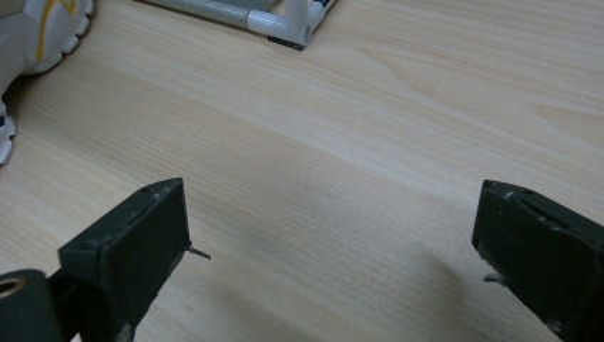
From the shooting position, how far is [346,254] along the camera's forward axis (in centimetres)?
11.1

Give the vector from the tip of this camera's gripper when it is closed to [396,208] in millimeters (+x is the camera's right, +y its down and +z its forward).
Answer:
(28, 6, 8)

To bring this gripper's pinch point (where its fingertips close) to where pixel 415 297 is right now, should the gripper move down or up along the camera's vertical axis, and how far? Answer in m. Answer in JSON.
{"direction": "down", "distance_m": 0.034}

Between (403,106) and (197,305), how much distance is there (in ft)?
0.398

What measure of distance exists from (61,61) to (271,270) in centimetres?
17.1

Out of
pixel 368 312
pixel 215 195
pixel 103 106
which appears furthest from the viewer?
pixel 103 106

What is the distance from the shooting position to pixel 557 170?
0.126 meters

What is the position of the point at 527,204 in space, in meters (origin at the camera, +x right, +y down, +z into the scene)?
(0.053, 0.008, 0.071)

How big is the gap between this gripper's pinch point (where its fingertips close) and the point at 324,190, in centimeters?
1.3

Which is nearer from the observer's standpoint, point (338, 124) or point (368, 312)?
point (368, 312)

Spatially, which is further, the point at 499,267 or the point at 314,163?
the point at 314,163

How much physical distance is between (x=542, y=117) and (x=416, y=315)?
4.31 inches

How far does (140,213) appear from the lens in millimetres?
67

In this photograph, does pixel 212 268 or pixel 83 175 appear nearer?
pixel 212 268

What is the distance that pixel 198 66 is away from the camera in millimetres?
167

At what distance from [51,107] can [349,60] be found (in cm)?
15.5

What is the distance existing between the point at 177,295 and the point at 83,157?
81mm

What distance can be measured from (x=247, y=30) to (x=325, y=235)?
13.2 centimetres

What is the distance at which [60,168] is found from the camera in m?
0.136

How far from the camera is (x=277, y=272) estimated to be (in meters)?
0.109

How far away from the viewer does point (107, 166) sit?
0.136 metres

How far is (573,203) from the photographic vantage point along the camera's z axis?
0.118 m

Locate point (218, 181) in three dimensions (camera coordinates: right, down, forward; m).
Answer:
(-0.034, 0.004, 0.129)

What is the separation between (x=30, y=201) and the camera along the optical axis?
5.03 inches

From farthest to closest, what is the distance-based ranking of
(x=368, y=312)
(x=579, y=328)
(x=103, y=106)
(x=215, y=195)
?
1. (x=103, y=106)
2. (x=215, y=195)
3. (x=368, y=312)
4. (x=579, y=328)

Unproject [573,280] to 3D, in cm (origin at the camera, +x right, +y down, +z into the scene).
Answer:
(5.4, 2.1, 6.1)

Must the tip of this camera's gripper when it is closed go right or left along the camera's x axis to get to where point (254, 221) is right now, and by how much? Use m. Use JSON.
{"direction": "left", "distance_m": 0.027}
